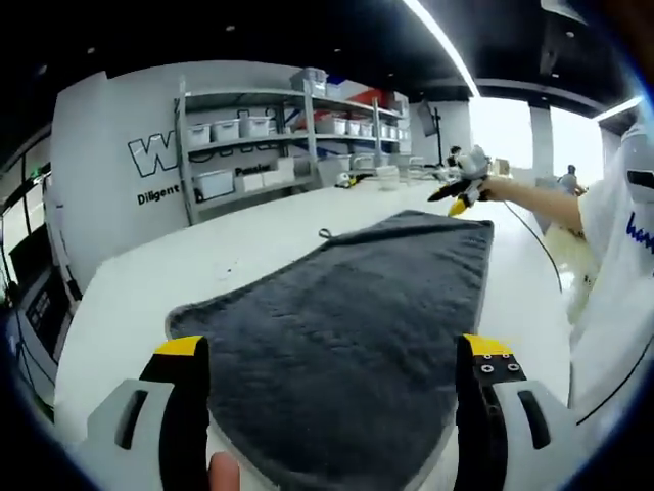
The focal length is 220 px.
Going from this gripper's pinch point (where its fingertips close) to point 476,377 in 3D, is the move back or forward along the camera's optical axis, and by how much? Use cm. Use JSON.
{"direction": "back", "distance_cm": 6.4}

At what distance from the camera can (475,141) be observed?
4.495 m

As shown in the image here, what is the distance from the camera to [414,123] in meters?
5.265

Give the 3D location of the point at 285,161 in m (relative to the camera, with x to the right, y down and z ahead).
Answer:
(-0.561, -1.041, 2.487)

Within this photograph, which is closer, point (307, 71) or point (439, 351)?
point (439, 351)

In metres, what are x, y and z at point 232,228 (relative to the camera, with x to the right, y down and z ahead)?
(-0.349, -0.061, 0.711)

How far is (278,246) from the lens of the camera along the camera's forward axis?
0.523 metres

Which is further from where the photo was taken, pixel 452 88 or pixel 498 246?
pixel 452 88

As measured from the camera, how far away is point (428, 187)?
1.181 metres

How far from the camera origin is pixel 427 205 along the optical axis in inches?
31.31

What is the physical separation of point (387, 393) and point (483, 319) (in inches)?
6.63

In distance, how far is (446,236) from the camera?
471 millimetres

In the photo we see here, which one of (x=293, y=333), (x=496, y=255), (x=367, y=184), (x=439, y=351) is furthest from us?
(x=367, y=184)

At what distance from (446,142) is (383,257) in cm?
645.7

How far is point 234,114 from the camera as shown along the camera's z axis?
219.1 centimetres

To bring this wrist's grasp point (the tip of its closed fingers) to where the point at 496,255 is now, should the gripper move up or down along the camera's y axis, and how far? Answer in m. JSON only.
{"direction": "up", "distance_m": 0.030}

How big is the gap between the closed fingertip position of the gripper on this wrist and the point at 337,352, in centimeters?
10.6

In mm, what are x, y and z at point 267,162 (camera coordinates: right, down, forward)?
(-880, -1150, 2739)

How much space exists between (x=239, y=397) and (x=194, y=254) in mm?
482

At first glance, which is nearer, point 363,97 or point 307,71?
point 307,71

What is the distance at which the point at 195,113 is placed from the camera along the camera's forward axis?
5.945ft

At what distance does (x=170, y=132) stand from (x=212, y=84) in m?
0.835

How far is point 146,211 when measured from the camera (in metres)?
1.711

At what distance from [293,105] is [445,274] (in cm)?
328.7

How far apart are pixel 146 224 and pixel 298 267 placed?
2.403m

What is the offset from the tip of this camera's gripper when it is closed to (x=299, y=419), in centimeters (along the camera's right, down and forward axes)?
(-2.4, 9.6, 1.5)

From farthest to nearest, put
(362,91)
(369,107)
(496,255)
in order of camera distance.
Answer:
1. (362,91)
2. (369,107)
3. (496,255)
